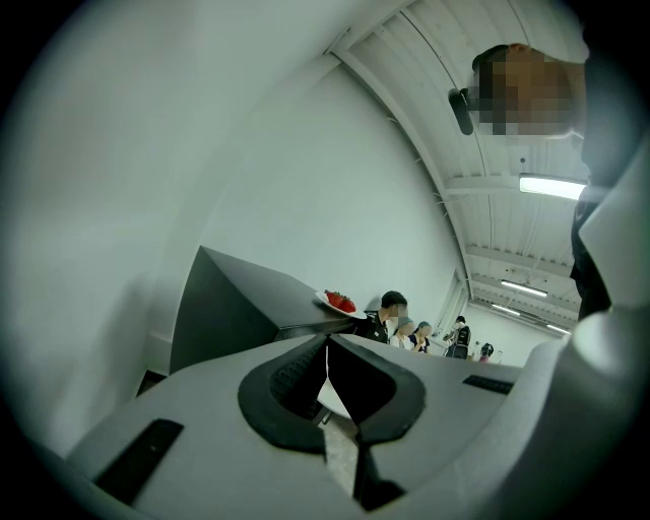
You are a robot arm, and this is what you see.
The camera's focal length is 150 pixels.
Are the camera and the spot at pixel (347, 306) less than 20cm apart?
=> nope
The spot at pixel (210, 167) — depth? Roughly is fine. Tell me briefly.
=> It's about 60cm away.
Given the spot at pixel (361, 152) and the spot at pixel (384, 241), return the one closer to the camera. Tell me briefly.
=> That's the spot at pixel (361, 152).
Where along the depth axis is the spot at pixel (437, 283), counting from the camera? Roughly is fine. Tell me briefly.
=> Somewhere near 227cm.
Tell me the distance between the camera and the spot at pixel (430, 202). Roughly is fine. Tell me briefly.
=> 174cm.
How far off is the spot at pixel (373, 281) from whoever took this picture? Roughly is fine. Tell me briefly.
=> It's about 140cm away.
